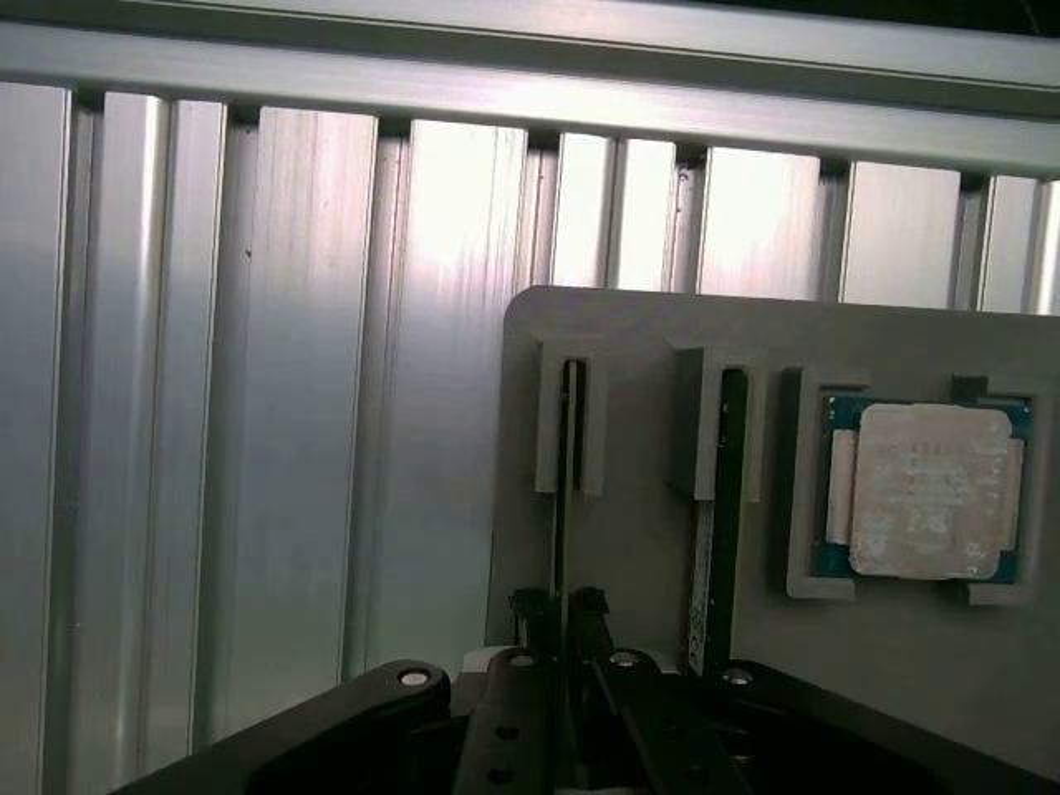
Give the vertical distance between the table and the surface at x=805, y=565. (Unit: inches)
~0.7 inches.
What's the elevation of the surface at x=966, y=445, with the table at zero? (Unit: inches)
~0.8 inches.
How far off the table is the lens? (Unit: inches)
~6.9 inches.
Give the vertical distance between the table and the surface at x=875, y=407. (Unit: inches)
~0.8 inches.
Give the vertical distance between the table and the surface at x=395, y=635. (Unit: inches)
~0.0 inches.
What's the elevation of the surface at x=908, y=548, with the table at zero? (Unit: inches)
~0.8 inches.
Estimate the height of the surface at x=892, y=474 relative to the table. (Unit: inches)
~0.8 inches.
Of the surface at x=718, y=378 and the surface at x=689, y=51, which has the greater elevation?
The surface at x=718, y=378.
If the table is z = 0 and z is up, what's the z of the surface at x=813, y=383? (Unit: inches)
~0.7 inches.
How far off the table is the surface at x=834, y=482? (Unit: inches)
~0.8 inches.
